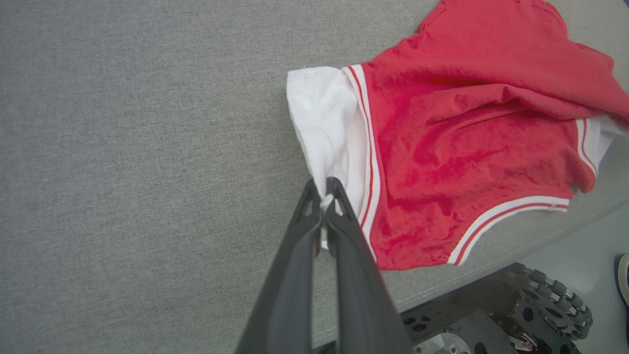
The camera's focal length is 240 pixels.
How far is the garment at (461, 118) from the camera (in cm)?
23.0
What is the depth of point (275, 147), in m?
0.188
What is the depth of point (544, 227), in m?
0.240
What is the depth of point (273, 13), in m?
0.211
